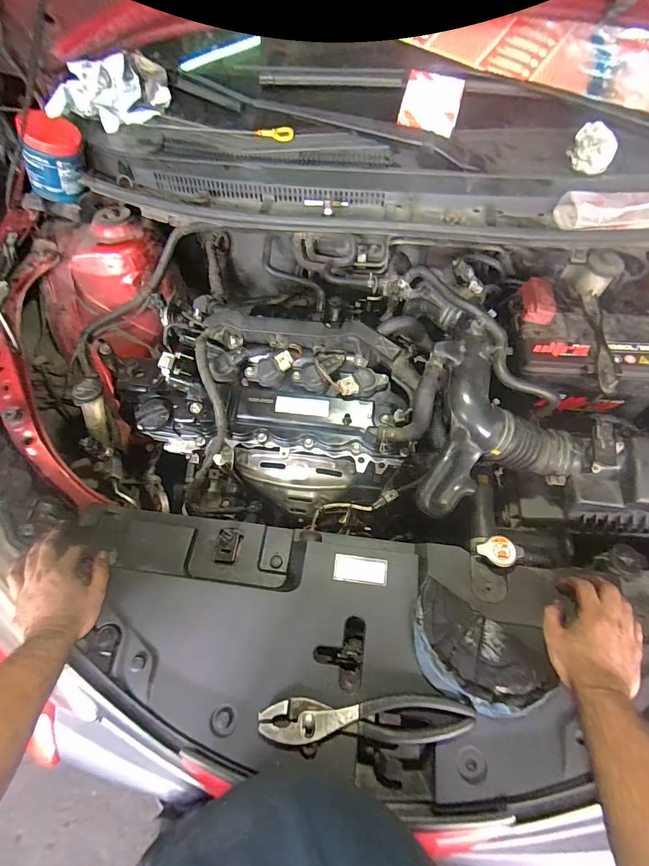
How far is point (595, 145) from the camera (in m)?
0.572
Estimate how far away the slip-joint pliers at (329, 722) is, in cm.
46.0
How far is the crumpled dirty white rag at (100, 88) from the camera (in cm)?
70.1
